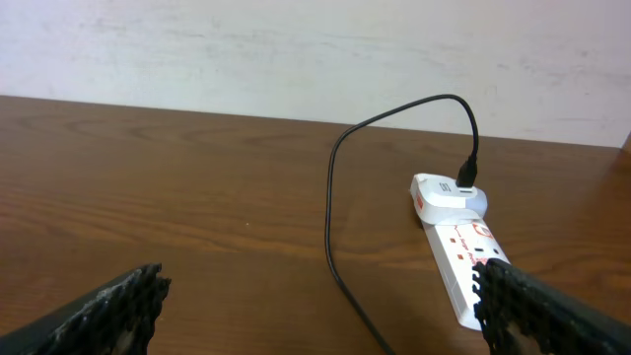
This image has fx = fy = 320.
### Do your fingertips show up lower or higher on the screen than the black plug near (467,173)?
Lower.

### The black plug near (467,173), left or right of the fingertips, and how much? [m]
0.163 meters right.

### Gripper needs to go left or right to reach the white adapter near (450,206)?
Right.

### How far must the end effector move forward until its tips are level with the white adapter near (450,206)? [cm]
Around 21.0 centimeters.

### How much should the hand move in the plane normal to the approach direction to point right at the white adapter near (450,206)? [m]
0.138 meters right, then 0.091 meters down.

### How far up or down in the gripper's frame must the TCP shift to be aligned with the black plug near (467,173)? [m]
0.066 meters down.

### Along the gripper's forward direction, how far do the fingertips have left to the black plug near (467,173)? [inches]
Around 9.4 inches.

